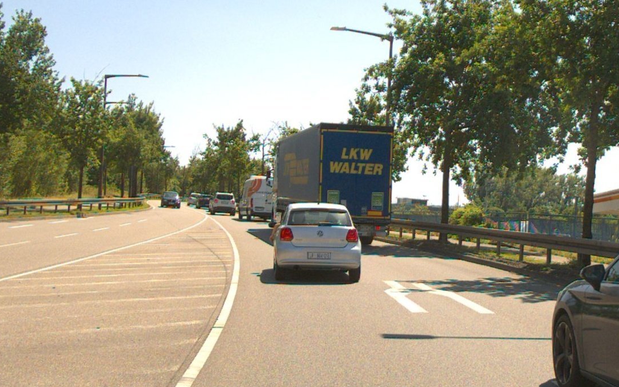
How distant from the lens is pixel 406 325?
454 inches

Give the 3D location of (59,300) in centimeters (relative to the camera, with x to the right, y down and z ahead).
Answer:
(-360, 148, 1354)

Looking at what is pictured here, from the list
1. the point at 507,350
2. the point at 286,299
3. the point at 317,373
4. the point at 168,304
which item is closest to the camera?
the point at 317,373

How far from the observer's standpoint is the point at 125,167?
66.9 m

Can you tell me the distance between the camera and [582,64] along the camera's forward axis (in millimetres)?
19012

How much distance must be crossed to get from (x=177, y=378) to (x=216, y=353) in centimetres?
135

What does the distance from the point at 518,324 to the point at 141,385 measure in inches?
230

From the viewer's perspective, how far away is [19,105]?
4418 centimetres

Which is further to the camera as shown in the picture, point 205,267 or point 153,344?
point 205,267

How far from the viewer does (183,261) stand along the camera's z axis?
22.1 meters

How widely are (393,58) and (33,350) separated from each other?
25640mm

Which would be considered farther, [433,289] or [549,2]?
[549,2]

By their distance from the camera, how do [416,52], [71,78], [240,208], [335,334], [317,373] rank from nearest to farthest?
[317,373], [335,334], [416,52], [71,78], [240,208]

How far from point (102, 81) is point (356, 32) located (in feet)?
72.9

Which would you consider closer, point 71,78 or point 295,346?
point 295,346

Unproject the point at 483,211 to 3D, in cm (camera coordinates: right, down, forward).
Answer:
(727, 73, 3802)

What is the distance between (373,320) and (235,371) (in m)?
4.02

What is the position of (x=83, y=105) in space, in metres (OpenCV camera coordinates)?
(-13.27, -4.91, 54.94)

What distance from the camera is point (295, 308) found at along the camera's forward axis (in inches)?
516

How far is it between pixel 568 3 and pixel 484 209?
747 inches

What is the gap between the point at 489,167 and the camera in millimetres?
29593

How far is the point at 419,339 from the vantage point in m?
10.3

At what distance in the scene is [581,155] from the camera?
22.8 metres
